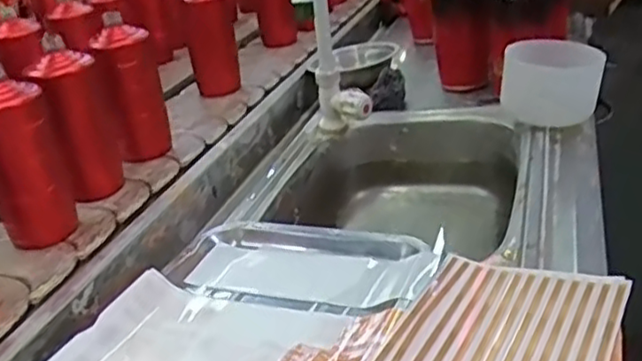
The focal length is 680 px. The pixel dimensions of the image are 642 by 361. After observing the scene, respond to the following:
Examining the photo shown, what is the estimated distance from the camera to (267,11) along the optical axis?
1503mm

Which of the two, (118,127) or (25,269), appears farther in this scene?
(118,127)

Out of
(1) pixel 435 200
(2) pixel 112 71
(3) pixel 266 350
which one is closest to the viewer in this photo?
(3) pixel 266 350

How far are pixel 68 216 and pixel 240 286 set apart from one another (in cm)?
25.6

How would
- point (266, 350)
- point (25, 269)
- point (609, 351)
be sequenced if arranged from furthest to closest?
point (25, 269) > point (266, 350) > point (609, 351)

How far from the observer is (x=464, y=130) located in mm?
1018

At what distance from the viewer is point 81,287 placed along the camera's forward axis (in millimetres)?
654

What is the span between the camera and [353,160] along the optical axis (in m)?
1.081

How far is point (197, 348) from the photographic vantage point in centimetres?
59.0

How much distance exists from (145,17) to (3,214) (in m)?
0.776

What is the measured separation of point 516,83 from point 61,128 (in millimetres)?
622

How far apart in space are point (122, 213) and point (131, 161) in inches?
7.17

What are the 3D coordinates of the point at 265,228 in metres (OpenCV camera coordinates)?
(-0.061, 0.052, 0.746)

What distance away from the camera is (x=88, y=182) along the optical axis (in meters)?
0.871

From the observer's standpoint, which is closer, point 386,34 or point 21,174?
point 21,174

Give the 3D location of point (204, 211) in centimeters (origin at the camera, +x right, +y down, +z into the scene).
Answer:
(-15.2, 4.1, 89.5)

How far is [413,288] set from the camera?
60.0cm

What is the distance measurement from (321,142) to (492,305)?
1.697ft

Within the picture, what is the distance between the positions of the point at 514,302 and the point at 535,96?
1.712 feet

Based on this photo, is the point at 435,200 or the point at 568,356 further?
the point at 435,200

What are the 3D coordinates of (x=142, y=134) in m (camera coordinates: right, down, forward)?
(-0.252, -0.065, 0.964)

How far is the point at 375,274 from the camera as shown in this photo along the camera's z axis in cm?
66.4

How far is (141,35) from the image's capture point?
93.2cm
